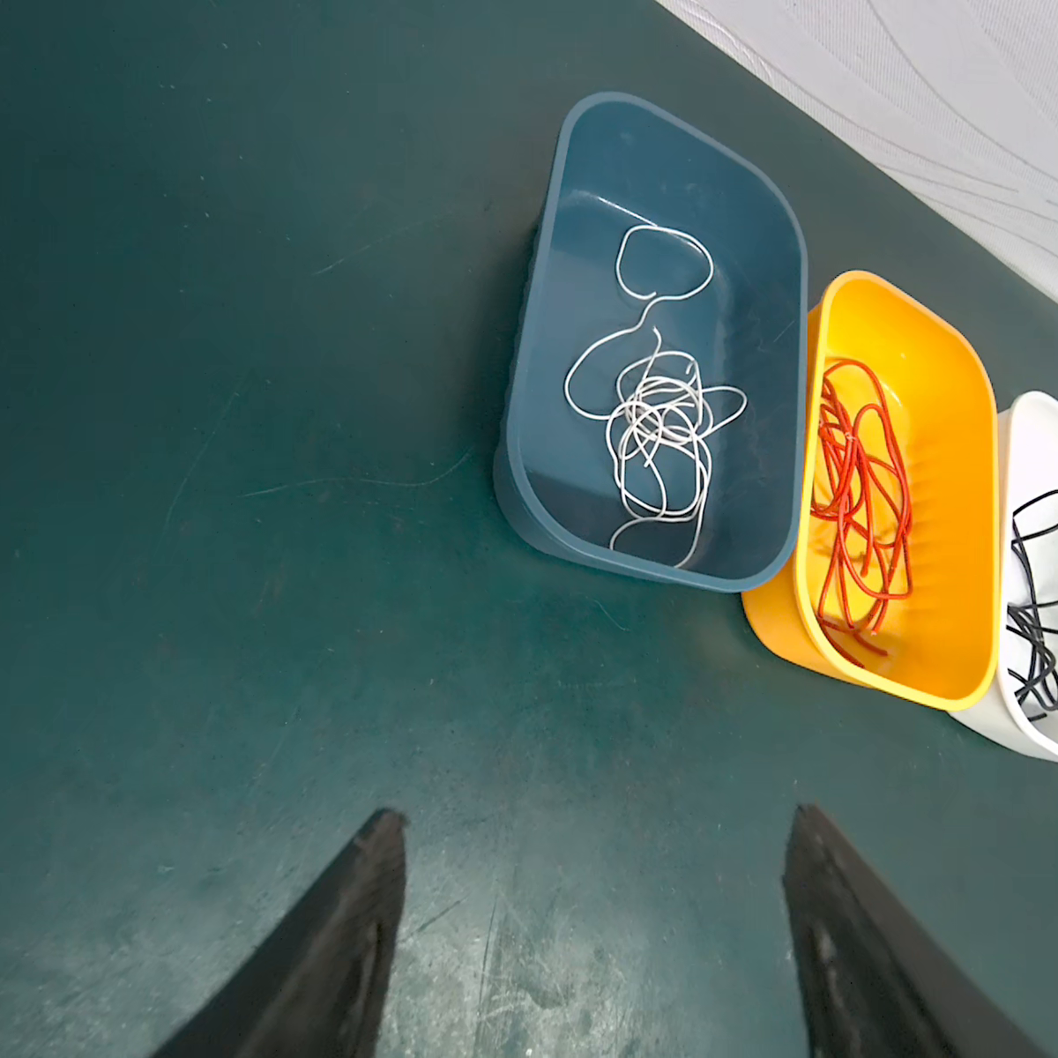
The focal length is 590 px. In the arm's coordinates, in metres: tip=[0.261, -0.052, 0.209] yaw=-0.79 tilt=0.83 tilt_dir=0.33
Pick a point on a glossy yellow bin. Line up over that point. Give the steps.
Glossy yellow bin: pixel (870, 324)
Where the gripper would land: (406, 741)
Error right in the image ≈ 0.287 m
Error up in the image ≈ 0.248 m
Image right, in the arm's axes = (cos(yaw), sin(yaw)) = (cos(-0.79), sin(-0.79)) = (0.704, -0.710)
Image up, in the arm's axes = (-sin(yaw), cos(yaw)) = (0.710, 0.704)
Move = error right × image right + error up × image up = 0.287 × (0.704, -0.710) + 0.248 × (0.710, 0.704) = (0.378, -0.029) m
Goal = tip + move = (0.261, -0.052) + (0.378, -0.029) = (0.639, -0.081) m
Length of the move = √(0.378² + (-0.029)²) = 0.379 m
Lined up to begin with (within 0.02 m)? 0.379 ≥ 0.02, so no
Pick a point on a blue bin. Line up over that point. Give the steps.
Blue bin: pixel (635, 170)
Where the gripper would land: (406, 741)
Error right in the image ≈ 0.103 m
Error up in the image ≈ 0.300 m
Image right, in the arm's axes = (cos(yaw), sin(yaw)) = (cos(-0.79), sin(-0.79)) = (0.704, -0.710)
Image up, in the arm's axes = (-sin(yaw), cos(yaw)) = (0.710, 0.704)
Move = error right × image right + error up × image up = 0.103 × (0.704, -0.710) + 0.300 × (0.710, 0.704) = (0.286, 0.138) m
Goal = tip + move = (0.261, -0.052) + (0.286, 0.138) = (0.547, 0.086) m
Length of the move = √(0.286² + 0.138²) = 0.318 m
Lined up to begin with (within 0.02 m)? 0.318 ≥ 0.02, so no
